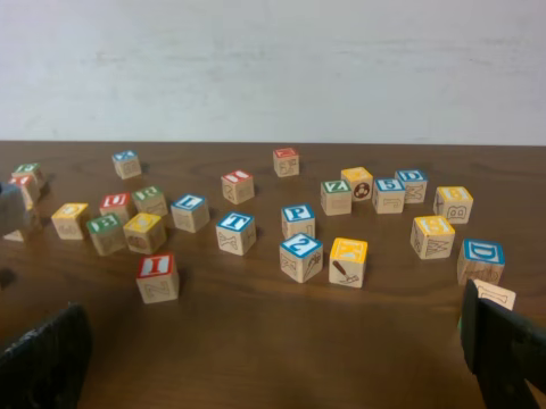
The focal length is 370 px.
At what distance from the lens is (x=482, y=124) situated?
1.842 ft

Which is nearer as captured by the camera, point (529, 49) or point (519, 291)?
point (519, 291)

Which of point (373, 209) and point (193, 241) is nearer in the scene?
point (193, 241)

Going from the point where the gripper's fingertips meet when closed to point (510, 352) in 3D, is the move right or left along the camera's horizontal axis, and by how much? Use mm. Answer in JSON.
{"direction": "right", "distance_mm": 51}

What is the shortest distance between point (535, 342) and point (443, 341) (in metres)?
0.24

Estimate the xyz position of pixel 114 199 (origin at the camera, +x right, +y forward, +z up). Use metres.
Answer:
(-0.185, 0.430, 0.006)

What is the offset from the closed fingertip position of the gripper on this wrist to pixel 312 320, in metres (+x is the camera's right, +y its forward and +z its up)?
(0.032, 0.210, -0.062)

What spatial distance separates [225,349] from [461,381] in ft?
0.56

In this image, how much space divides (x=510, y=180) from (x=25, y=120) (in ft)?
2.67

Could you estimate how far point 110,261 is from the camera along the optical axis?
384 millimetres

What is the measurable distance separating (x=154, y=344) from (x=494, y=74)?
0.56 m

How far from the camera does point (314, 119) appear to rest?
59.9 cm

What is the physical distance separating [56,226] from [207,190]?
0.18 metres

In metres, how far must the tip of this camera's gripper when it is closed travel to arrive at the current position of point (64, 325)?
0.05

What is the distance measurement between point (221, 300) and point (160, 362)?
7.2cm

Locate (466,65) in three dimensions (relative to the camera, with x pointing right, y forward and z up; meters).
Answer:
(0.277, 0.522, 0.199)

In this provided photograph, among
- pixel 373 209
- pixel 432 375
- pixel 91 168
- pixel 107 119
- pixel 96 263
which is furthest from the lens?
pixel 107 119

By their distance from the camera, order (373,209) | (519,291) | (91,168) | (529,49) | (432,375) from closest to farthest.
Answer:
(432,375)
(519,291)
(373,209)
(529,49)
(91,168)

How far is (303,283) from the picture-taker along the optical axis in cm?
34.2

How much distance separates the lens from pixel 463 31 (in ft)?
1.65

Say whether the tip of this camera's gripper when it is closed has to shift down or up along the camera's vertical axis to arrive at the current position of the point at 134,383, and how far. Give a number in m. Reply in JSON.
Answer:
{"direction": "down", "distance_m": 0.095}

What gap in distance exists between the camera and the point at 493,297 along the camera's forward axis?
28.4 cm

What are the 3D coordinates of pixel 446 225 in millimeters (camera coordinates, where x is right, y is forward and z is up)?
(169, 358, -20)

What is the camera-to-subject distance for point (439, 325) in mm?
294

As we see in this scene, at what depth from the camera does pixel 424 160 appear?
54.2 centimetres

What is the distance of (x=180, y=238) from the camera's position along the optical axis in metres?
0.41

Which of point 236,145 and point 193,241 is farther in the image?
point 236,145
